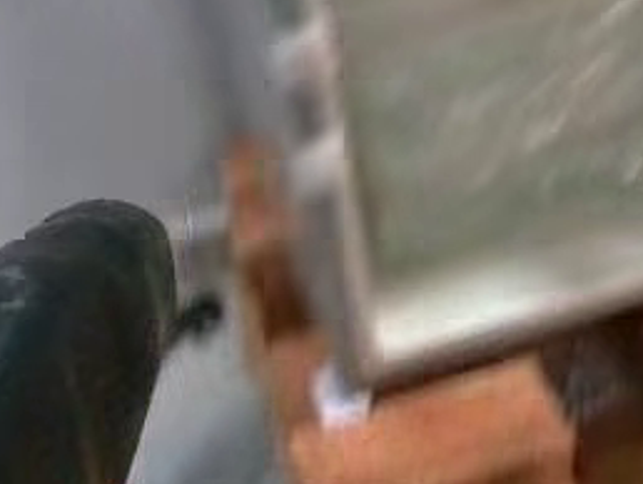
(1) distance from camera to the spot at pixel (621,225)?
Solution: 0.845 meters
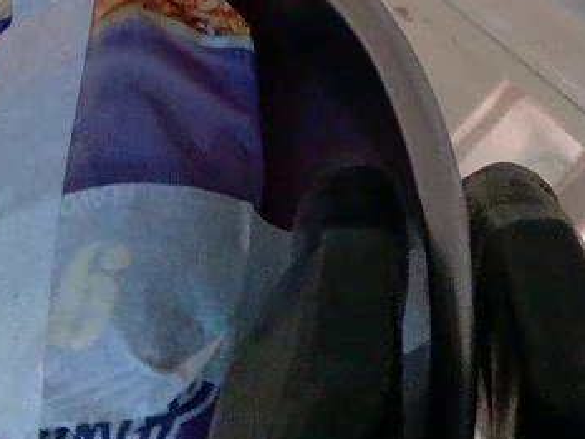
(2) distance from camera to the spot at pixel (580,264)?
Solution: 0.067 meters
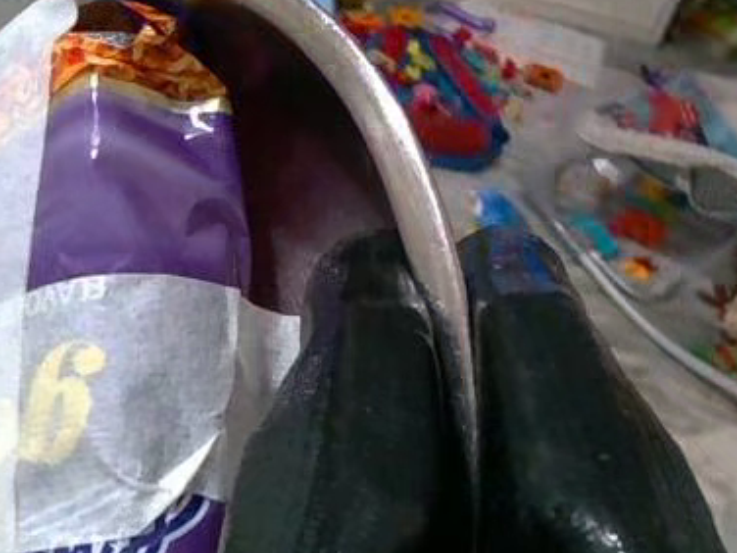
(3) distance from camera to the spot at pixel (179,351)?
Solution: 0.104 meters
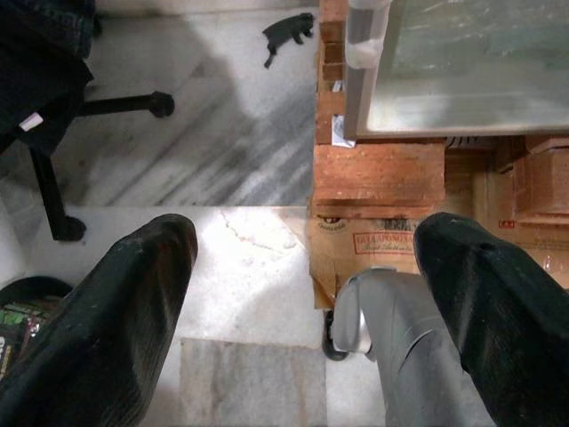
(4) distance from camera to the marble floor at (222,160)?
Solution: 0.815 meters
